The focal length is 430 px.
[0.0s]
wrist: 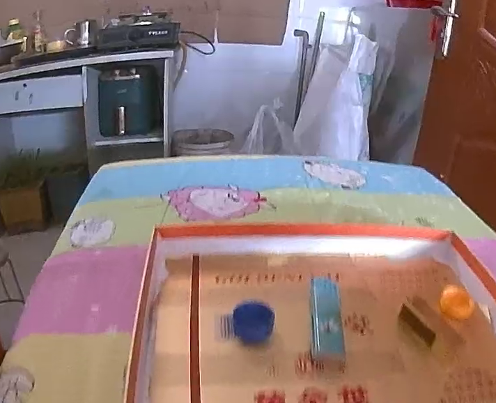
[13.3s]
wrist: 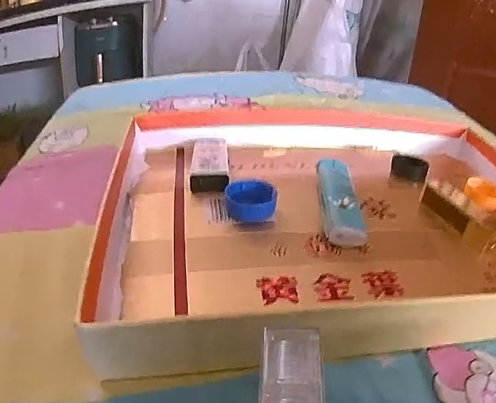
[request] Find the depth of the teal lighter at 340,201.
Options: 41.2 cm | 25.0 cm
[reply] 25.0 cm
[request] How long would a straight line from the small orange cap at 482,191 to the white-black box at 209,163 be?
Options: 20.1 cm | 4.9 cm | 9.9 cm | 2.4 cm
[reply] 20.1 cm
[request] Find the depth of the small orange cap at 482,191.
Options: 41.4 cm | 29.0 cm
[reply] 29.0 cm
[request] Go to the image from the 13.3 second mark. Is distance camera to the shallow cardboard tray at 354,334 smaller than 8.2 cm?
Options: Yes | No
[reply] No
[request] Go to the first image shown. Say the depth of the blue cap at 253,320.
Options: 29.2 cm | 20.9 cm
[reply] 29.2 cm
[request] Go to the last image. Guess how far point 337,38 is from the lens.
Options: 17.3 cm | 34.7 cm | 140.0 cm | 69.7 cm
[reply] 140.0 cm
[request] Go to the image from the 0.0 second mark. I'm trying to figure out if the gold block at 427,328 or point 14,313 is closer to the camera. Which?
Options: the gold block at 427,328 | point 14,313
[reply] the gold block at 427,328
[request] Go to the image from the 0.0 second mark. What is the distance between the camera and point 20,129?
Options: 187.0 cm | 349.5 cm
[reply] 187.0 cm
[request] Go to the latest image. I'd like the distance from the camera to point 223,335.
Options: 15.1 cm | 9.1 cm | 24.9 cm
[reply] 15.1 cm
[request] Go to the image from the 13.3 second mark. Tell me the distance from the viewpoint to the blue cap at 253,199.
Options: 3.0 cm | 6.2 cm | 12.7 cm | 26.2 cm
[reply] 26.2 cm
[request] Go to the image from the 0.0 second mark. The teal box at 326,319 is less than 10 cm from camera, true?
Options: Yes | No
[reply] No
